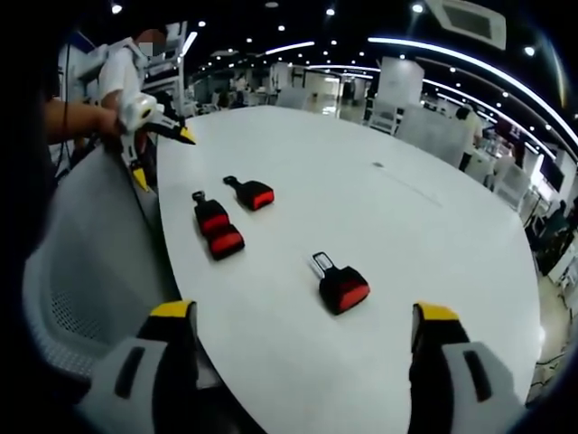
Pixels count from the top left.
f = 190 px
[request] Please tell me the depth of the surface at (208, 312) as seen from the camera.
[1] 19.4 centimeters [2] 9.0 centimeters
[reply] [1]
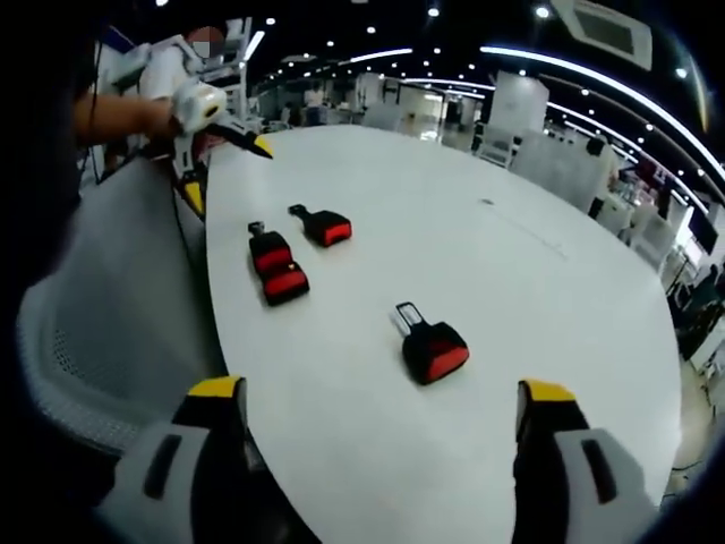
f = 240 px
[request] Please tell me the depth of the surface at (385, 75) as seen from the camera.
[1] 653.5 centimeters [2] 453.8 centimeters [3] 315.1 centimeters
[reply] [2]
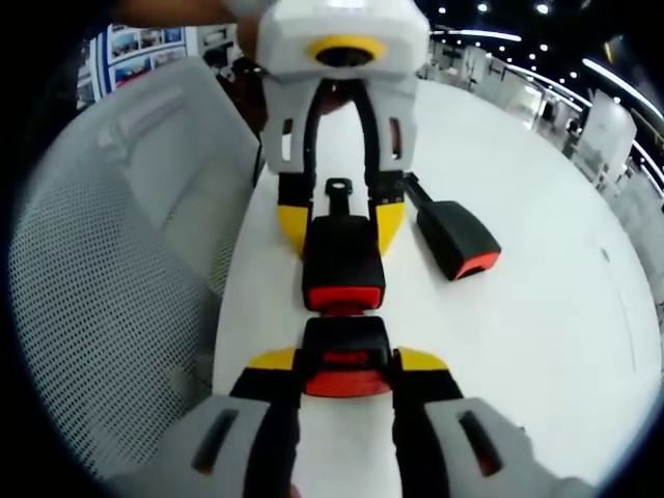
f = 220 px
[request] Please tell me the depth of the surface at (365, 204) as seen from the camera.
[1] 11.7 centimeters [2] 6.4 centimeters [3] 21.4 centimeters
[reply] [3]
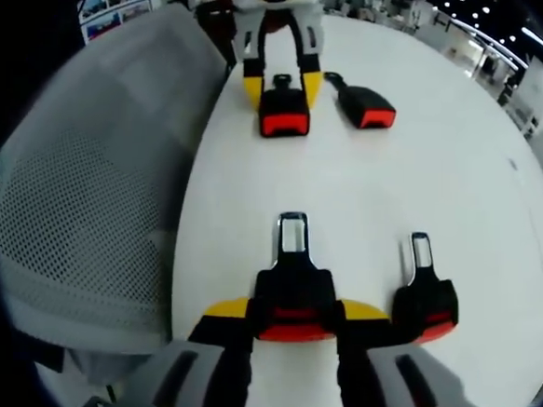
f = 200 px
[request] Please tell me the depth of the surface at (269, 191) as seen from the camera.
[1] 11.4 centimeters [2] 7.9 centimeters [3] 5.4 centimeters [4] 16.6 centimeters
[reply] [4]
